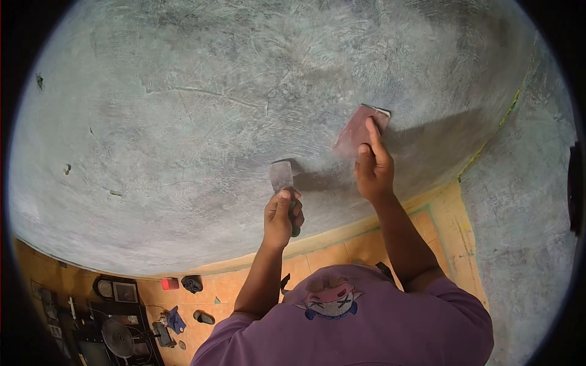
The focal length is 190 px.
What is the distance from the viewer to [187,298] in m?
1.444

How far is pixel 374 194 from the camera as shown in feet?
1.004

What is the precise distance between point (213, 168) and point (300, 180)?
0.600ft

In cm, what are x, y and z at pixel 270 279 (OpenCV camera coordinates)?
(-5.4, 19.0, 35.8)

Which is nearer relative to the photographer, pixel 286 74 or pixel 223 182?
pixel 286 74

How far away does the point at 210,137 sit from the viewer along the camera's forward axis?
0.228m

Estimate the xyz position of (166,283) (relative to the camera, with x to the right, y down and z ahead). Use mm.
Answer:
(-1354, 990, 1423)

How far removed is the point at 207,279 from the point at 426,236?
1.930 metres

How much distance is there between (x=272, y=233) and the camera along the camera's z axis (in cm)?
33.7

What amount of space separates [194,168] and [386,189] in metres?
0.329

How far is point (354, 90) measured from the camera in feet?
0.709

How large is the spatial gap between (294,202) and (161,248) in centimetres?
62.7

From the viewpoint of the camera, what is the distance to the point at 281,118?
235mm

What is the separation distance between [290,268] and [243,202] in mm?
1072

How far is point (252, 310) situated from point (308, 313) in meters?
0.165

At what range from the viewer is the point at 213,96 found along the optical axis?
17.5 centimetres

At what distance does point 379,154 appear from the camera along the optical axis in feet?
0.911

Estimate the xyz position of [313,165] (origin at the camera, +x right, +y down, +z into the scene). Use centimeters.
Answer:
(3.4, -4.5, 36.1)

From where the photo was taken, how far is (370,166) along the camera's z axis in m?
0.296
